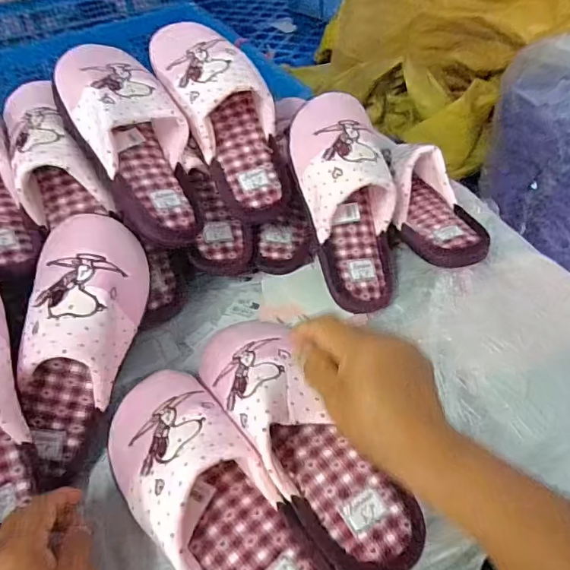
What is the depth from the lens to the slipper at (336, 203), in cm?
54.3
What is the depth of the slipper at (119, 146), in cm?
51.0
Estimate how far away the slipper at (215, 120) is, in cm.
54.7
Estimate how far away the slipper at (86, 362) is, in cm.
44.6
